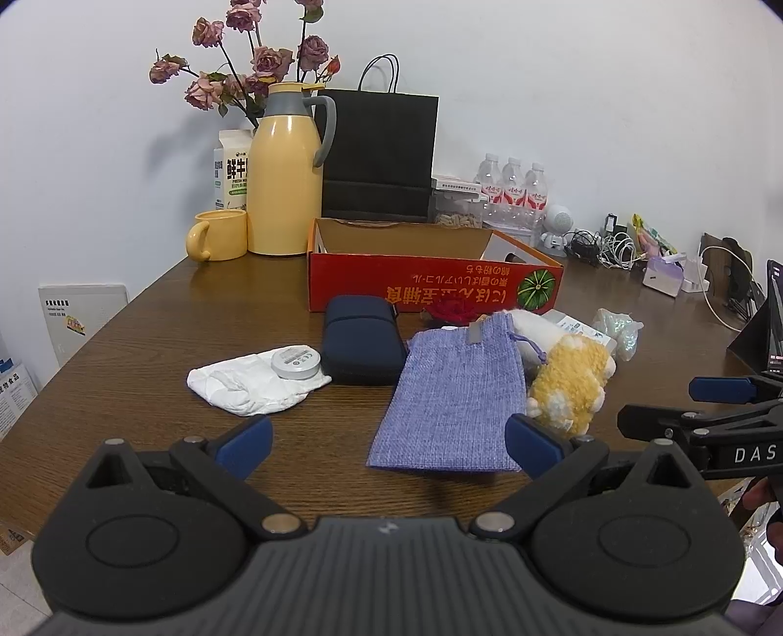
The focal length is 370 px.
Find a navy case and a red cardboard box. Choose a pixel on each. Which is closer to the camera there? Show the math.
Navy case: at (362, 350), depth ≈ 30.0 cm
Red cardboard box: at (406, 263), depth ≈ 40.5 cm
Compare the depths: 30.0 < 40.5
Closer: navy case
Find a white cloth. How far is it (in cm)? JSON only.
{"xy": [243, 385], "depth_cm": 25.7}
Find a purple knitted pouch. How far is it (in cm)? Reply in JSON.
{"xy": [458, 392], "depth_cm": 25.0}
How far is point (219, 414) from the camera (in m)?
0.24
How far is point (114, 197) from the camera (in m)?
0.73
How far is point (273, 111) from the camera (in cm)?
52.1
